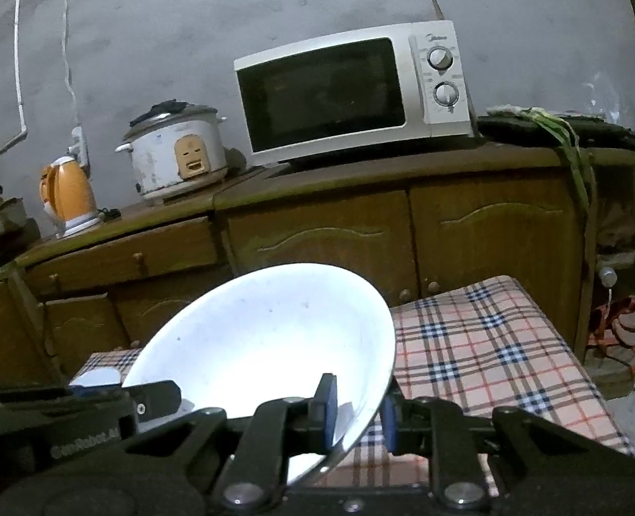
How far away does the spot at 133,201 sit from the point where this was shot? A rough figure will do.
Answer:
132 cm
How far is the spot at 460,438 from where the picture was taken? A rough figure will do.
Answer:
7 cm
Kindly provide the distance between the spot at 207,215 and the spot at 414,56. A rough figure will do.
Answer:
52 cm
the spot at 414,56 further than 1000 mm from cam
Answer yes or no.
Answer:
No
